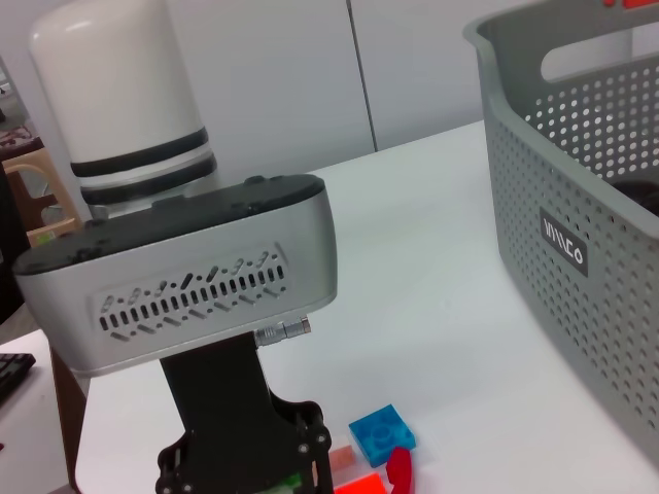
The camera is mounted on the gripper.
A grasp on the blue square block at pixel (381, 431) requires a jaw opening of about 3.2 centimeters.
